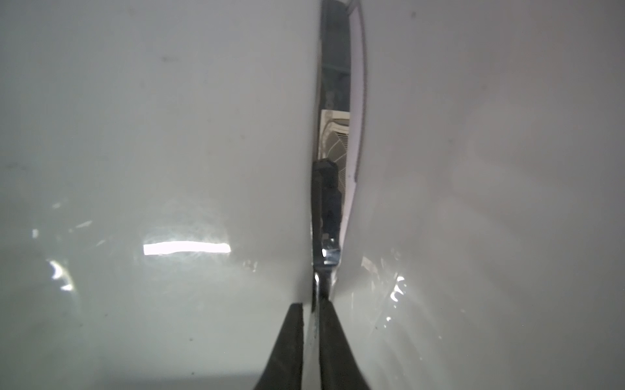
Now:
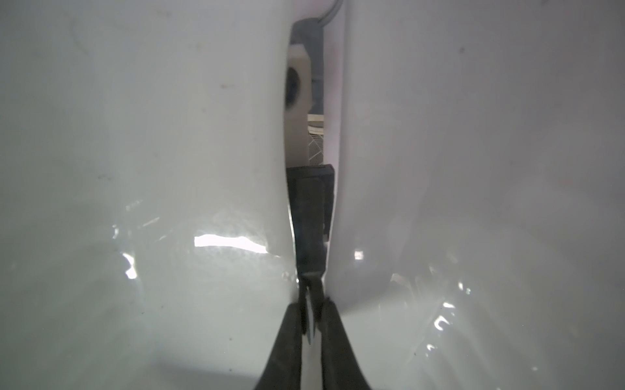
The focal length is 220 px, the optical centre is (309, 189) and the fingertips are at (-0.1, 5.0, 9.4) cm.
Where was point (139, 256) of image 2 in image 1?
[73, 264]
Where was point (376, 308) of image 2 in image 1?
[349, 296]
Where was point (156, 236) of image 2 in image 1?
[92, 242]
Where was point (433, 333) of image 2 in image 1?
[390, 305]
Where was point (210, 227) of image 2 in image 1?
[159, 229]
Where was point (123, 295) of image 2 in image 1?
[55, 307]
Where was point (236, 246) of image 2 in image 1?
[193, 249]
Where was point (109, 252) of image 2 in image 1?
[32, 259]
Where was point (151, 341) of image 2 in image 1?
[94, 356]
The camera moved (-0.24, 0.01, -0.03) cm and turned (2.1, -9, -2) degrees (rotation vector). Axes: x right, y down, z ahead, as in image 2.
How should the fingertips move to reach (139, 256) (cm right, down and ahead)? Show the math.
Match in image 1: (73, 264)
Lens distortion: small
Corrected for the turn = (73, 264) rotated by (-2.1, 9, 2) degrees = (133, 255)
Disparity in x = 133 − 139 = -6 px, too small to triangulate
Estimated depth ≈ 8.2 cm
Right of the camera = (x − centre x) × depth / focal length = (139 − 309) × 8.2 / 220 = -6.3 cm
Down from the camera = (y − centre y) × depth / focal length = (256 − 189) × 8.2 / 220 = 2.5 cm
Offset = (right, down, depth) − fingertips = (-6.3, 2.5, 8.2) − (-0.1, 5.0, 9.4) = (-6.2, -2.5, -1.2) cm
Is that point where the fingertips would close? no
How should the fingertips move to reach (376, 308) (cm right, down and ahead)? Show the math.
Match in image 1: (349, 296)
Lens distortion: small
Corrected for the turn = (349, 296) rotated by (-2.1, 9, 2) degrees = (383, 313)
Disparity in x = 383 − 376 = 7 px, too small to triangulate
Estimated depth ≈ 9.4 cm
Right of the camera ≈ 2.9 cm
Down from the camera ≈ 4.8 cm
Offset = (right, down, depth) − fingertips = (2.9, 4.8, 9.4) − (-0.1, 5.0, 9.4) = (3.0, -0.2, 0.0) cm
Is that point where the fingertips would close? maybe
